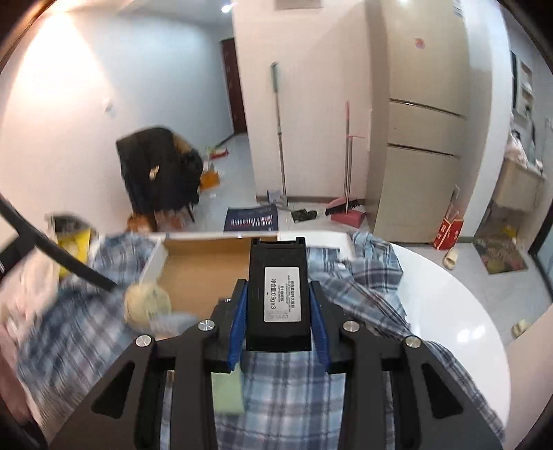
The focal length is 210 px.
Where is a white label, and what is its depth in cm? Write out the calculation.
Position in the image: (278, 290)
Endpoints: (264, 294), (300, 294)
Apparent size = 300 - 264 = 36 px
Physical size ~ 1.9 cm
Depth = focal length * physical size / apparent size = 210 * 1.9 / 36 = 11.1 cm
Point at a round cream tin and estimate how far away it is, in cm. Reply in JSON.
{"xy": [149, 303], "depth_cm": 25.3}
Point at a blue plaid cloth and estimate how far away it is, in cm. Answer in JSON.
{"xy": [311, 398], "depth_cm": 19.6}
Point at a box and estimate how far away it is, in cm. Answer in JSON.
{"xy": [207, 273], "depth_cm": 36.4}
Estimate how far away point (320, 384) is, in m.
0.210
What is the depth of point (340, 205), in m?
1.559
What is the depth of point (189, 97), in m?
2.491
